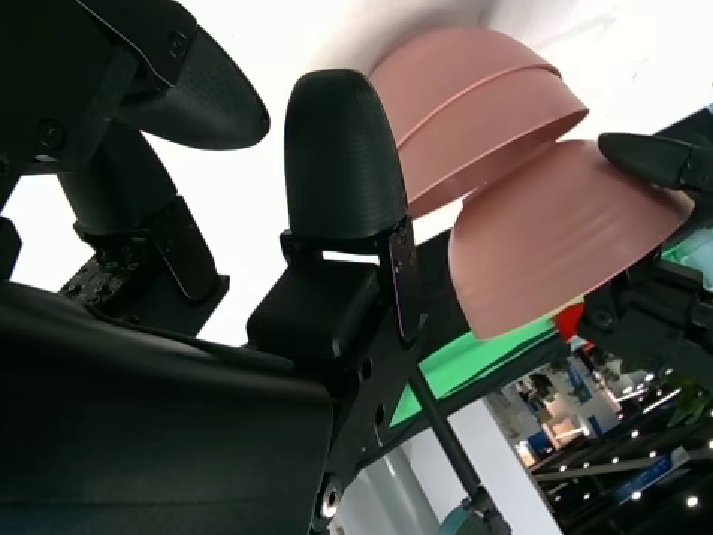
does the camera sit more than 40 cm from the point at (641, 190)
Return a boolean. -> False
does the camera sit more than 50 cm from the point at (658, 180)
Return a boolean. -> False
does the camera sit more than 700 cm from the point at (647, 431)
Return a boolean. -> False
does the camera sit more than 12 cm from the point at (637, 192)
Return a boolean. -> True
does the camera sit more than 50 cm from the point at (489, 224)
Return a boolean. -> False
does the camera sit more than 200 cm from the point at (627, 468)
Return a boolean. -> True
